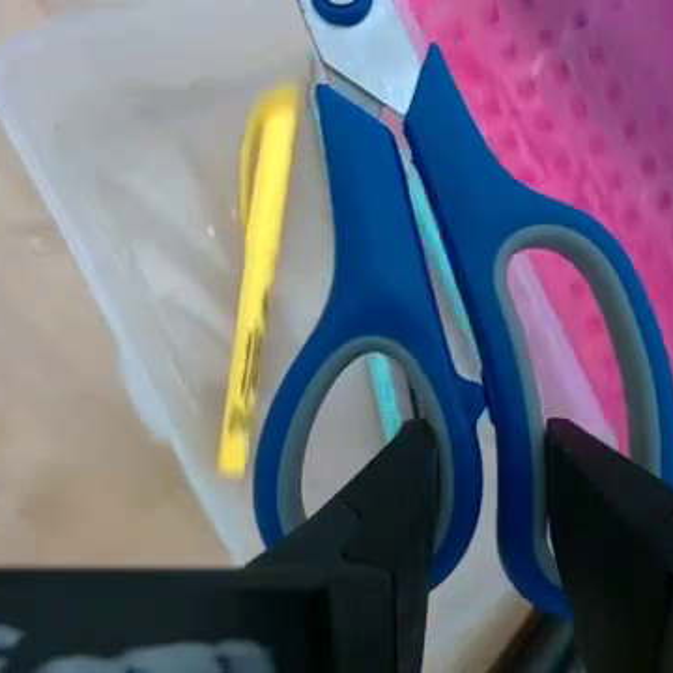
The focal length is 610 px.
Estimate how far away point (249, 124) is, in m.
0.217
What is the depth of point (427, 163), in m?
0.102
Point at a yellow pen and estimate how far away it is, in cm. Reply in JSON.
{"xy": [268, 143], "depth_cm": 21.1}
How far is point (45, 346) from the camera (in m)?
0.188
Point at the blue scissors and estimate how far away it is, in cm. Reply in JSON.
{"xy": [496, 217], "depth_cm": 10.2}
